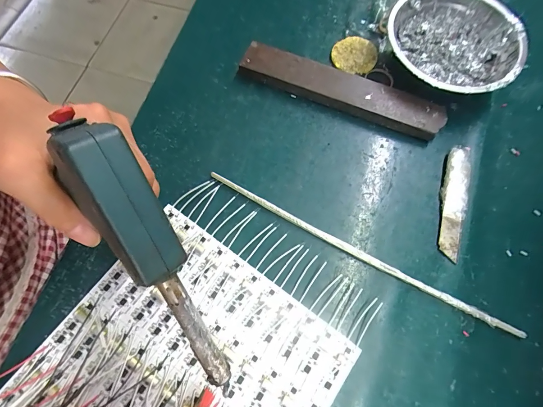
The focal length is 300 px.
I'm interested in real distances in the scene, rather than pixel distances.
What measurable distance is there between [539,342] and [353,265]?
0.150 metres

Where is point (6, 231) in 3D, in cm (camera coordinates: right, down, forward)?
(-22.0, 2.3, 25.3)

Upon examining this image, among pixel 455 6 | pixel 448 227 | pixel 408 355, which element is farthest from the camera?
pixel 455 6

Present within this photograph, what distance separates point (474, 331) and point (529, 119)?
0.207 m

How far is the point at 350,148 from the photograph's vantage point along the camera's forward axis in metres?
0.284

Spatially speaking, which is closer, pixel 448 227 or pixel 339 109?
pixel 448 227

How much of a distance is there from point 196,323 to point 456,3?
360 millimetres

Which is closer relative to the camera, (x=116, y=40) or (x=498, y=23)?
(x=498, y=23)

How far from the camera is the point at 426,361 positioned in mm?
231

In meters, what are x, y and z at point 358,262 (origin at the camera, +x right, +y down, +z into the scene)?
(0.073, 0.049, 0.252)

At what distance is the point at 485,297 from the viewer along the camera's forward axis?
0.244 meters

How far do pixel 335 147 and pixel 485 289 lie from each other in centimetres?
17.1

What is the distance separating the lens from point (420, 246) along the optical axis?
0.834ft

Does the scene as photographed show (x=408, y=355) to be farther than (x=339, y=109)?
No

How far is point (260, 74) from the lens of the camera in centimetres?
30.1

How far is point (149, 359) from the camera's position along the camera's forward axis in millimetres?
226

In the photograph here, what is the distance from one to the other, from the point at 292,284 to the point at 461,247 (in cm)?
14.4

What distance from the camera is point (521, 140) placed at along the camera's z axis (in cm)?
28.5

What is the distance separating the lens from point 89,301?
9.39 inches

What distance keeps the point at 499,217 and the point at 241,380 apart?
0.251 metres

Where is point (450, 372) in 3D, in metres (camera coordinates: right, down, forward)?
(0.135, 0.127, 0.229)

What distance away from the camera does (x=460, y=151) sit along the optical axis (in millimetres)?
272

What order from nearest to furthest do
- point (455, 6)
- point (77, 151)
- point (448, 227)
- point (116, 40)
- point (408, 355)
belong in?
point (77, 151), point (408, 355), point (448, 227), point (455, 6), point (116, 40)
